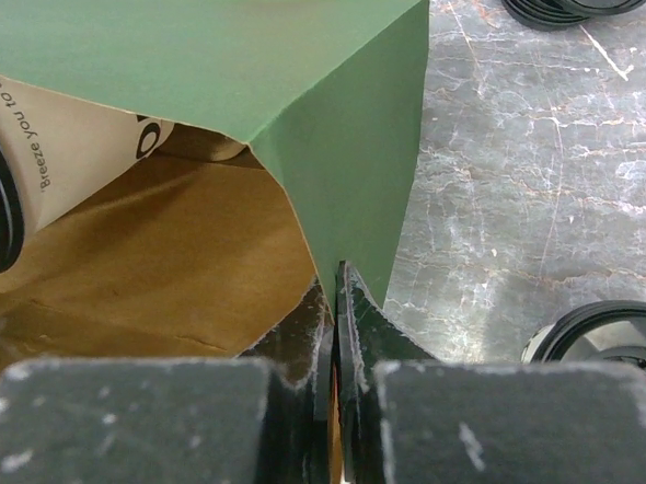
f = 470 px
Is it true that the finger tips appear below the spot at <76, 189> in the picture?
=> yes
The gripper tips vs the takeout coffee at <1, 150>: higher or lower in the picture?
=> lower
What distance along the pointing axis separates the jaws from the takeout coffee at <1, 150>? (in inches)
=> 1.1in
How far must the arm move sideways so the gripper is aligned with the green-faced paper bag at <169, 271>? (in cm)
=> 8.3cm left
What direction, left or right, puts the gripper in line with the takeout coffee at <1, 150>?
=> left
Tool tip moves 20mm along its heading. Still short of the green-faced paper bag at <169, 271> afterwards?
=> yes
